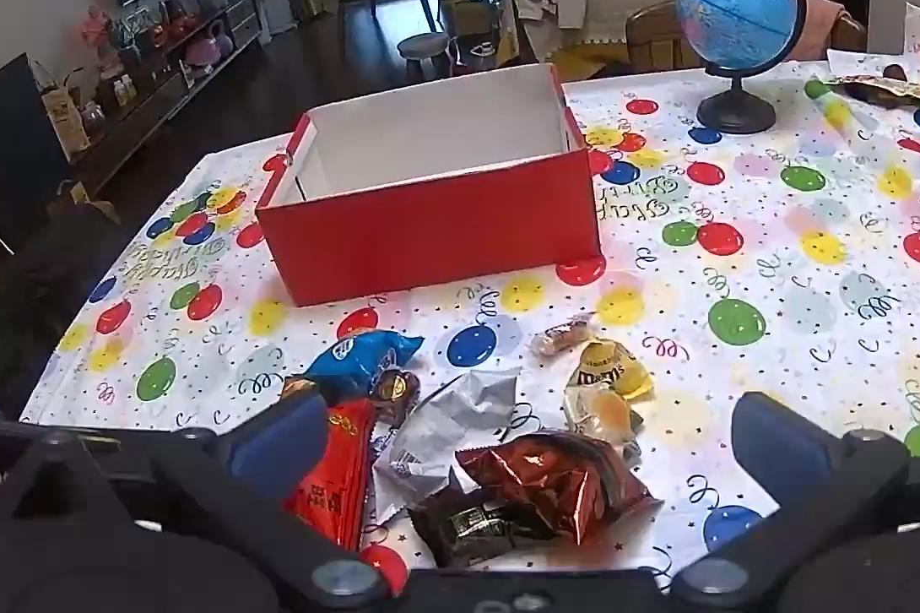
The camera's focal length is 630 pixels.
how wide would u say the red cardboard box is 27.9 cm.
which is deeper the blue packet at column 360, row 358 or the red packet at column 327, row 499 The blue packet.
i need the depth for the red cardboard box 49.2 cm.
